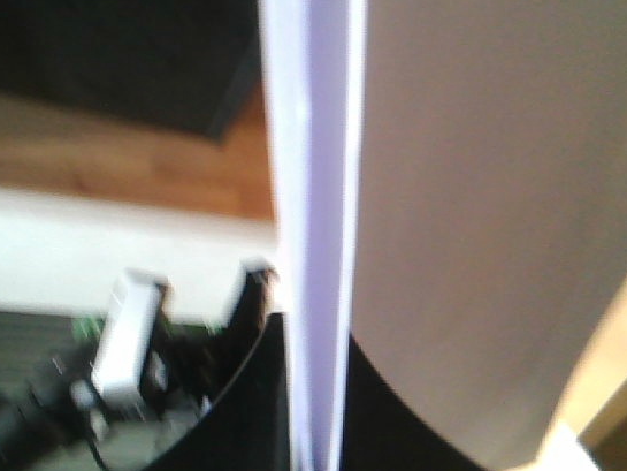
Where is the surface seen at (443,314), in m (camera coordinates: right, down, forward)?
(0.046, 0.028, 0.207)

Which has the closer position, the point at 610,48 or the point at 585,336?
the point at 610,48

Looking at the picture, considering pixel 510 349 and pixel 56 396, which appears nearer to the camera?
pixel 510 349

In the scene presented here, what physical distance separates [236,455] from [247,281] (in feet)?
1.103

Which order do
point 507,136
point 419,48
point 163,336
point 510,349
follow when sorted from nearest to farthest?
1. point 419,48
2. point 507,136
3. point 510,349
4. point 163,336

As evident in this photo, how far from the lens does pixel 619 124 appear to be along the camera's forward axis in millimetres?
174

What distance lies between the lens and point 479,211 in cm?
18.6

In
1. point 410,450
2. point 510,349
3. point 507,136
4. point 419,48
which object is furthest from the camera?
point 510,349

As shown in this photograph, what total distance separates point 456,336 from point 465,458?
0.149 m

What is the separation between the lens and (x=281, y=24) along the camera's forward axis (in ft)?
0.254

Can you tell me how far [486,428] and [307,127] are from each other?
0.740ft

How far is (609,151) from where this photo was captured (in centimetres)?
18.0

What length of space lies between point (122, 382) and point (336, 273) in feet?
1.001

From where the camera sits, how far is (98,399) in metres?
0.388

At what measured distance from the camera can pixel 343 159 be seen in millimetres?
81

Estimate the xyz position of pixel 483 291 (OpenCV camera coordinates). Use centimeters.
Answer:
(6.0, 2.0, 20.4)

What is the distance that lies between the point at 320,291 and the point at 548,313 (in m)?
0.164

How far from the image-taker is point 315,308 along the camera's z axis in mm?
94

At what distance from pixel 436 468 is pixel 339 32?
0.055 m

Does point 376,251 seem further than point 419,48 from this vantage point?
Yes

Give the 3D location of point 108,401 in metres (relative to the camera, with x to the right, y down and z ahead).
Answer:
(-0.131, 0.106, 0.369)

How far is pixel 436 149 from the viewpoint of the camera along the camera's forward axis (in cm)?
16.9

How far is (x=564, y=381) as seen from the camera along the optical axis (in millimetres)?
252
